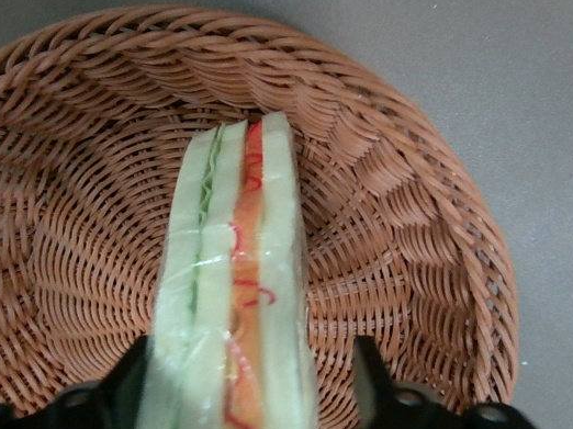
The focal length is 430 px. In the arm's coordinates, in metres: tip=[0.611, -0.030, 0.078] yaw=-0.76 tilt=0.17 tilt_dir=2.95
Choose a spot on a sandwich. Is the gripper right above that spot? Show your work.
Sandwich: pixel (233, 306)
Going straight down, the gripper lands at: (259, 349)
Offset right in the picture: about -0.004 m
Offset up in the picture: about 0.028 m
Picture right, in the arm's axes = (cos(yaw), sin(yaw)) = (cos(-0.76), sin(-0.76)) = (0.725, -0.689)
Picture up, in the arm's axes = (-sin(yaw), cos(yaw)) = (0.689, 0.725)
Move = offset right * picture right + offset up * picture up = -0.004 * (0.725, -0.689) + 0.028 * (0.689, 0.725) = (0.016, 0.023) m
New position = tip + move = (0.611, -0.030) + (0.016, 0.023) = (0.627, -0.007) m
Length of the move = sqrt(0.016^2 + 0.023^2) = 0.028 m
Lined up (within 0.02 m)? 0.028 >= 0.02, so no
